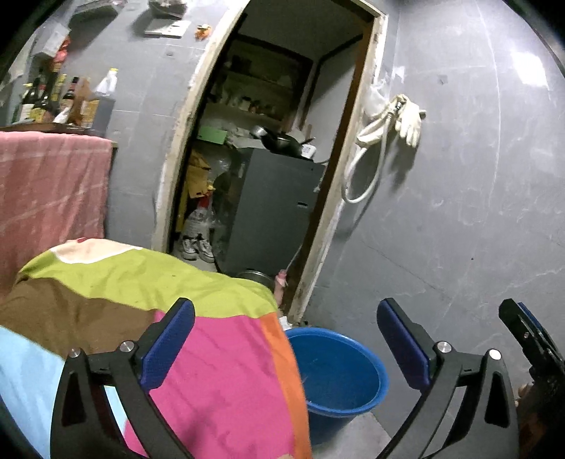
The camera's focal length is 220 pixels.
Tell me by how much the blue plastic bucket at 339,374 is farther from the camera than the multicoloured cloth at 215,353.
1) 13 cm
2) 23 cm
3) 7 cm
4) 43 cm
2
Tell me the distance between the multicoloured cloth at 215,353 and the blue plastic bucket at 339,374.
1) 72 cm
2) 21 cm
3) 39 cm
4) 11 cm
3
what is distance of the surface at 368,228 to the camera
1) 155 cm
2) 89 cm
2
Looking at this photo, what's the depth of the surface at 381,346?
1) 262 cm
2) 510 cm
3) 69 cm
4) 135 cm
3
